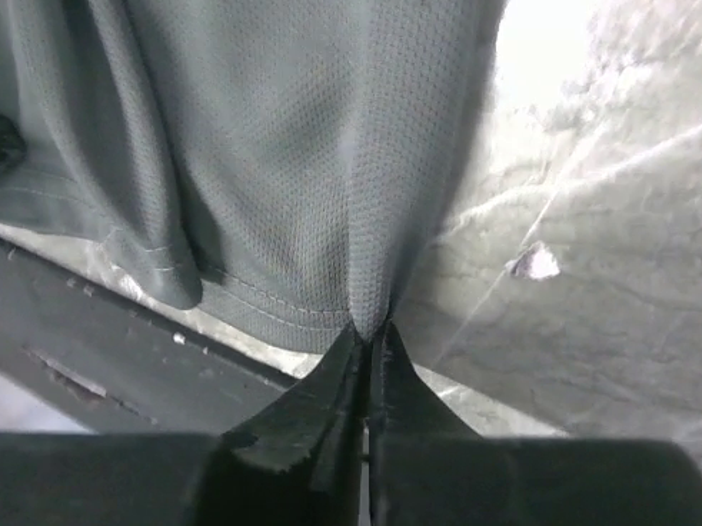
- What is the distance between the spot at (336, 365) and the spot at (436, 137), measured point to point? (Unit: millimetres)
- 47 millimetres.
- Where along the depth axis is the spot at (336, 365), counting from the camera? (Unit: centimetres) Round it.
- 11 centimetres.
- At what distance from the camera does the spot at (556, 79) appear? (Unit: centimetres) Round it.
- 9 centimetres.
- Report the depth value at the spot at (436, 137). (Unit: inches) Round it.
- 4 inches.
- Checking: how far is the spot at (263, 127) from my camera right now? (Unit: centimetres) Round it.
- 13 centimetres.
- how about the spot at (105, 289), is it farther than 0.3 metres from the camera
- No.
